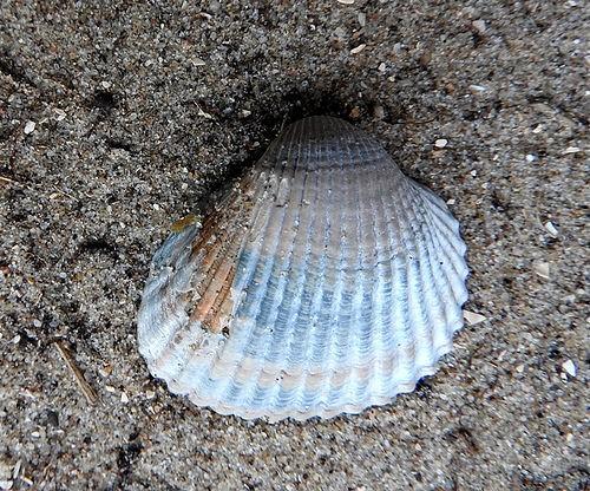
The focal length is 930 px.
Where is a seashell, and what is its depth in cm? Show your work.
Position in the image: (308, 285)
Opposite edges: (150, 370), (447, 209)
Size in the image = √((447 − 150)² + (370 − 209)²) = 338 px
Actual size ≈ 3.7 cm
Depth = focal length × actual size / size in the image = 930 × 3.7 / 338 = 10.2 cm
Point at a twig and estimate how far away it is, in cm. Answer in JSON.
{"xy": [77, 373], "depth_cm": 11.4}
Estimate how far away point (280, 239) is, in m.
0.098
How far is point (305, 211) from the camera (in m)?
0.098
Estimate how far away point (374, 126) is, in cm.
11.0
